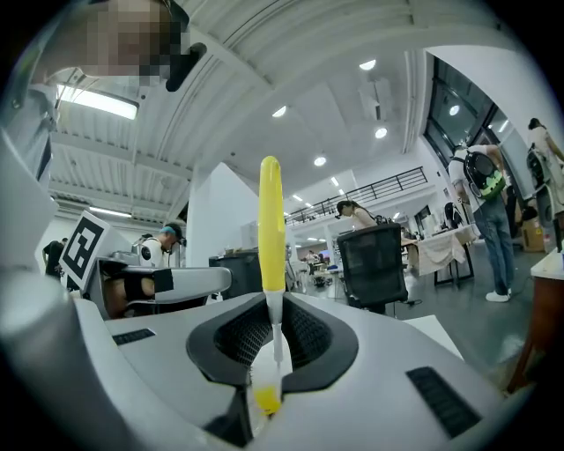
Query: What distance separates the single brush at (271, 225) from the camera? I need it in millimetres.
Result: 79 millimetres
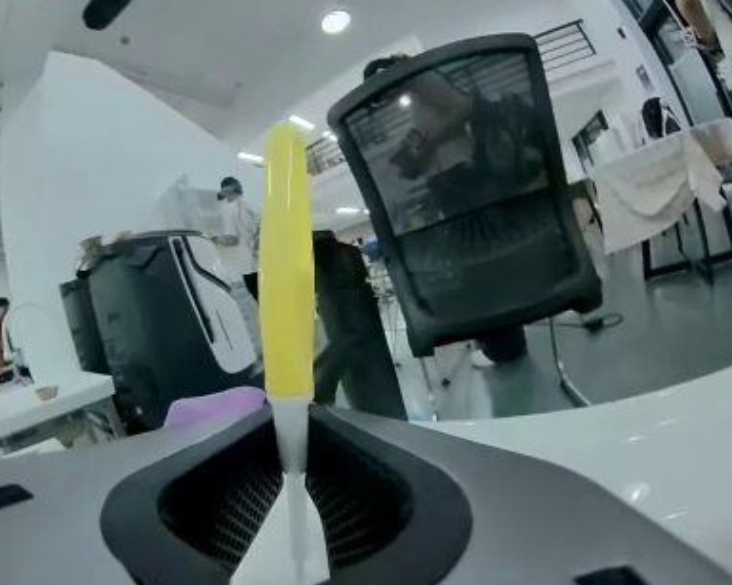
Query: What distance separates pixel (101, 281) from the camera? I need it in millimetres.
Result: 981 millimetres
